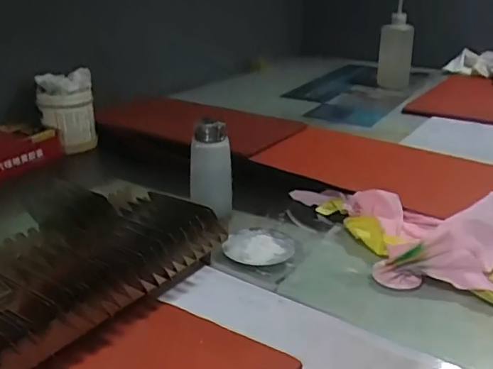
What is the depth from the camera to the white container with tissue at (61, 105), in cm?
93.3
